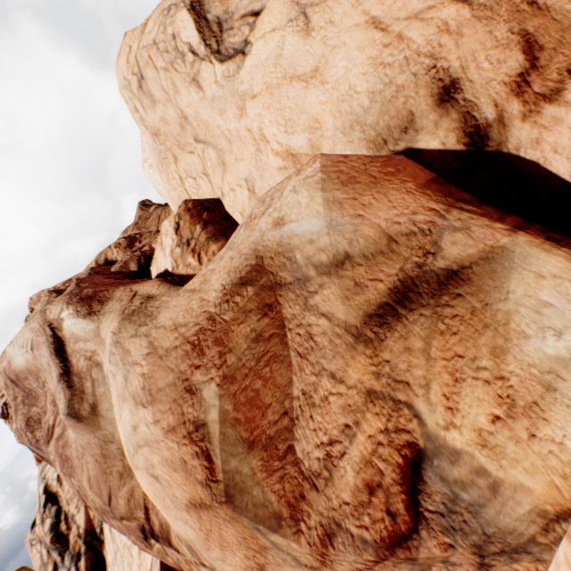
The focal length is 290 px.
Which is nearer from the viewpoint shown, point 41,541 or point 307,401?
point 307,401

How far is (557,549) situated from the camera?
2885mm

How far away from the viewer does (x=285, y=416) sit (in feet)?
13.2

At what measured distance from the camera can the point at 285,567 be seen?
12.8 ft

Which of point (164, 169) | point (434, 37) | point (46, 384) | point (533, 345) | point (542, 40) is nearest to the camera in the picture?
point (533, 345)

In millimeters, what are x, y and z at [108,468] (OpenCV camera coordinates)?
(-4158, 4305, 6703)

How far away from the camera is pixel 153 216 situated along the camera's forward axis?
3566 centimetres

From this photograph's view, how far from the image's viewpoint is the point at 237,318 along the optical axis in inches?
173

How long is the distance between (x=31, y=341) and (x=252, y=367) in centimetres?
823

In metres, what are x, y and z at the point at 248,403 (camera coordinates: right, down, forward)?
(-0.53, 1.69, 4.08)

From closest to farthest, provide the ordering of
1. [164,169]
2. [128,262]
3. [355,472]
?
[355,472], [128,262], [164,169]

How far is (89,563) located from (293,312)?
14716 mm

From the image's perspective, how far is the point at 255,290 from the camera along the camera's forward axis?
4.38 meters

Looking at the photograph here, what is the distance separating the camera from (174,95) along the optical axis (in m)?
9.09

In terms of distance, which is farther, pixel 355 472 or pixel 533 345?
pixel 355 472

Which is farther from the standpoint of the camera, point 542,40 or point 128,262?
point 128,262

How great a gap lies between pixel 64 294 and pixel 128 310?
3486 millimetres

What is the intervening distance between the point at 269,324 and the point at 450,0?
5698 mm

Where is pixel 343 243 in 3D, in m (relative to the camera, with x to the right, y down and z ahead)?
(0.80, -0.58, 3.89)

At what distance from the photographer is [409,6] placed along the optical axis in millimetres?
4621

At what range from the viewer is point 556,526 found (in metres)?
2.84

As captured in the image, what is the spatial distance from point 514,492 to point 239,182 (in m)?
7.67

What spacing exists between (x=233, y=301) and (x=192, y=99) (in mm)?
7514
